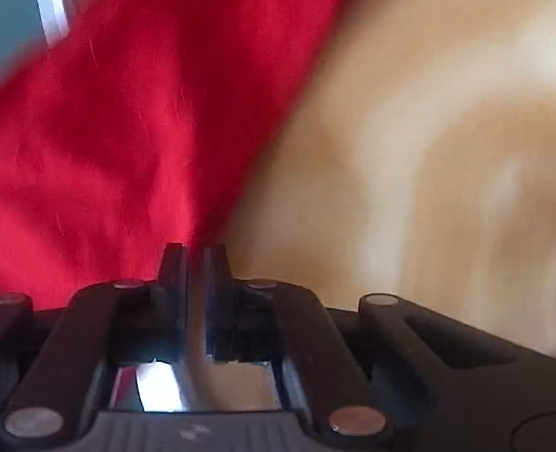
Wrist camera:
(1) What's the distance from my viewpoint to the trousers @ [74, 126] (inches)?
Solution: 8.5
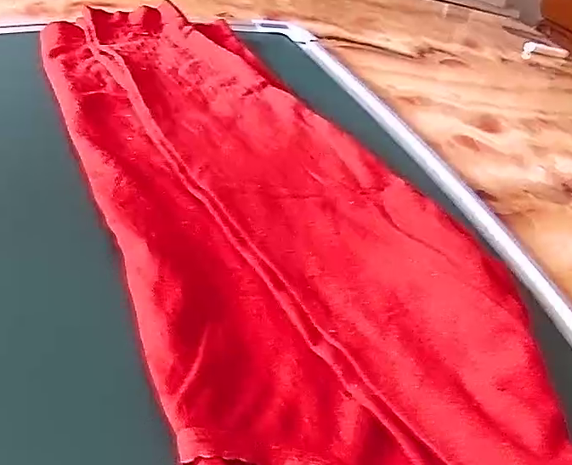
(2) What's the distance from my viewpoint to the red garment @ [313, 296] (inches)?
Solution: 10.5
